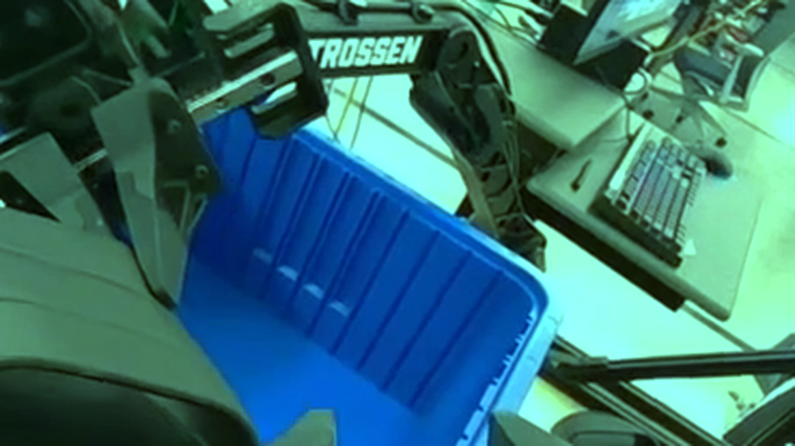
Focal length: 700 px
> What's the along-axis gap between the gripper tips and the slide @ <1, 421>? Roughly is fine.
4 cm
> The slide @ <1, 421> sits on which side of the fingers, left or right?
Left
